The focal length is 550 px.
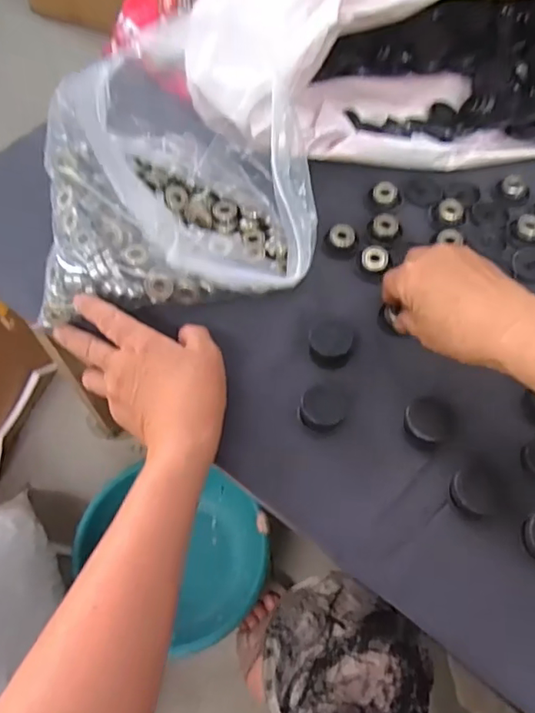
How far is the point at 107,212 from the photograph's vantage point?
0.455 meters

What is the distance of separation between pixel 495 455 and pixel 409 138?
0.962 ft

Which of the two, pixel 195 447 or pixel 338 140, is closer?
pixel 195 447

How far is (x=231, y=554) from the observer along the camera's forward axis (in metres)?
0.808

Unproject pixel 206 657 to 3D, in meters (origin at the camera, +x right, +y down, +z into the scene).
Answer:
(-0.083, 0.410, 0.753)

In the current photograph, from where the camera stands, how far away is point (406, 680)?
36.6cm

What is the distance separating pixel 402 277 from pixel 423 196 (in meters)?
0.190

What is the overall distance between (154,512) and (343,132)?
354 millimetres

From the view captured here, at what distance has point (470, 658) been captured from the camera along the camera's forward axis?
0.339 metres

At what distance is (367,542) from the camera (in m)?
0.363

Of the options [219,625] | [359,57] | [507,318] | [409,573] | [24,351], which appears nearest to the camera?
[507,318]

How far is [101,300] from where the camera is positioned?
42.5 cm

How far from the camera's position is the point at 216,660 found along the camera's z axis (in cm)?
75.0

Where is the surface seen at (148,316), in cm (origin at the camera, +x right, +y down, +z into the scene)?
(-9.5, -3.2, 44.4)

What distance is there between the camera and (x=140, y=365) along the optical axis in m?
0.382

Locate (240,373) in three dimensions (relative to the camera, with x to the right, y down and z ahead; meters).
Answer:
(-0.020, 0.012, 0.408)

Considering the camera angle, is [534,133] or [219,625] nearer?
[534,133]

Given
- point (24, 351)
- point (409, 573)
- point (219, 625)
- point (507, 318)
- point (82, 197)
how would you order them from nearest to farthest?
1. point (507, 318)
2. point (409, 573)
3. point (82, 197)
4. point (219, 625)
5. point (24, 351)

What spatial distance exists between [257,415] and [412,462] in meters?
0.112

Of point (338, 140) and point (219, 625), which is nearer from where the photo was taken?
point (338, 140)

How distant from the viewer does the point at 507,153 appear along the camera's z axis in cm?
51.9

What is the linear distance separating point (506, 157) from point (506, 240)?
9.5cm

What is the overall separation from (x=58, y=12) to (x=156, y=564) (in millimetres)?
1881
